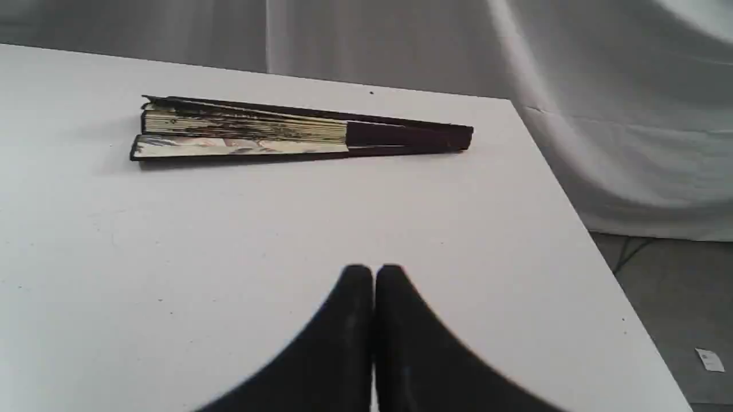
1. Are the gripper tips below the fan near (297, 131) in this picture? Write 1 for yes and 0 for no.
1.
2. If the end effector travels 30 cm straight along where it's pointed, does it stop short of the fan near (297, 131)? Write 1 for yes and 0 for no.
1
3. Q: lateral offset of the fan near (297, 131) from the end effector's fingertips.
About 7.1 cm left.
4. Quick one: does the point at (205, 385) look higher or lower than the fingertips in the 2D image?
The point at (205, 385) is lower in the 2D image.
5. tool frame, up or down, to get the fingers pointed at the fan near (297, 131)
Move the gripper down.
